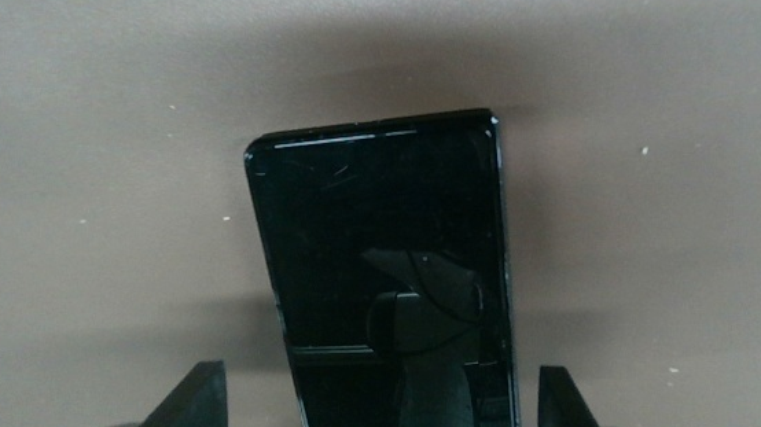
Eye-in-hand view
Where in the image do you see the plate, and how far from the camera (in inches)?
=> I'd need a view that shows the plate, and this one doesn't.
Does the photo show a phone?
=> yes
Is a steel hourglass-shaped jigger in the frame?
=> no
